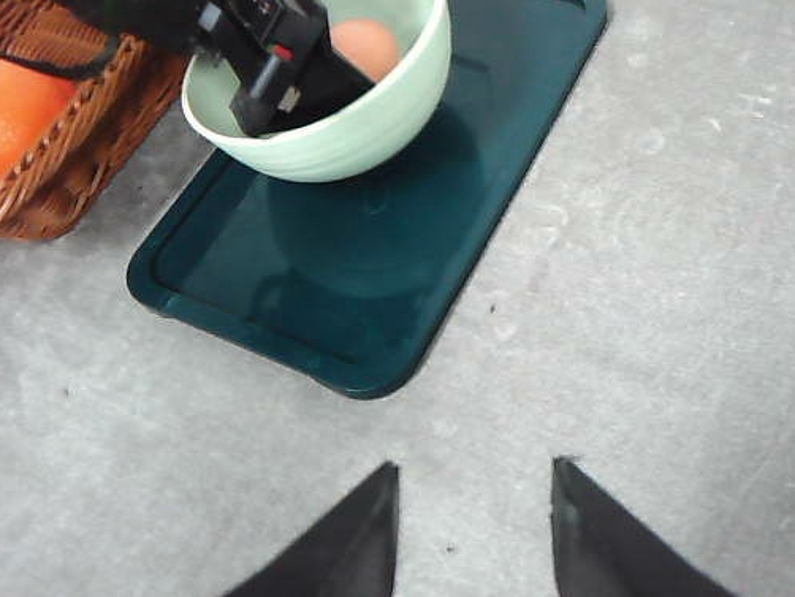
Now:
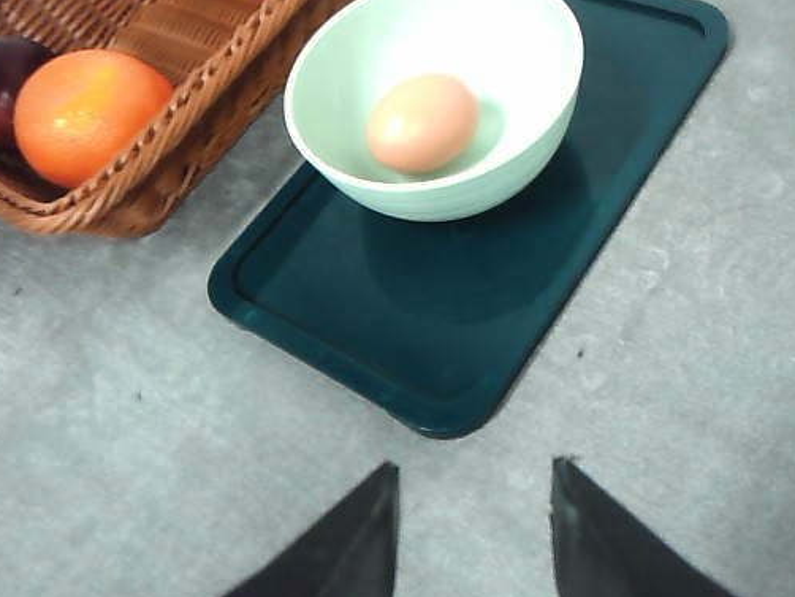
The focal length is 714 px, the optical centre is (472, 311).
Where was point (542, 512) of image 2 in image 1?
[466, 454]
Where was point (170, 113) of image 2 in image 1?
[73, 110]
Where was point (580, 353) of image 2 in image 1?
[492, 308]
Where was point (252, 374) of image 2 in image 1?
[178, 358]
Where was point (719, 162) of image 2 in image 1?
[606, 124]
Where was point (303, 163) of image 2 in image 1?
[212, 153]
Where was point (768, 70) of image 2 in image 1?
[645, 38]
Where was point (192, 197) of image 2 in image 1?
[104, 195]
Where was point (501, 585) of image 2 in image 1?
[433, 524]
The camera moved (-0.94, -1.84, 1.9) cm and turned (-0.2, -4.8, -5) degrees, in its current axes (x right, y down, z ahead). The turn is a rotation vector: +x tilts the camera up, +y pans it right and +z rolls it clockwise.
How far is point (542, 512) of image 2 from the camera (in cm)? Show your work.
Match in image 1: (466, 454)
Lens distortion: small
Corrected for the turn = (466, 454) rotated by (0.2, 4.8, 5) degrees = (513, 453)
Parallax in y = 453 - 512 = -59 px
Pixels from centre = 453 - 311 = 142 px
Depth = (focal length · move down - pixels from centre · move ahead) / parallax = (714 · (-1.84) - 142 · 1.9) / (-59) = (-1313.76 - 269.8) / (-59) = -1583.56 / (-59) = 26.8 cm
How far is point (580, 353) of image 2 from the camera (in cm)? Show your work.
Match in image 1: (492, 308)
Lens distortion: small
Corrected for the turn = (492, 308) rotated by (0.2, 4.8, 5) degrees = (552, 310)
Parallax in y = 310 - 353 = -43 px
Pixels from centre = 310 - 311 = -1 px
Depth = (focal length · move down - pixels from centre · move ahead) / parallax = (714 · (-1.84) - (-1) · 1.9) / (-43) = (-1313.76 - (-1.9)) / (-43) = -1311.86 / (-43) = 30.5 cm
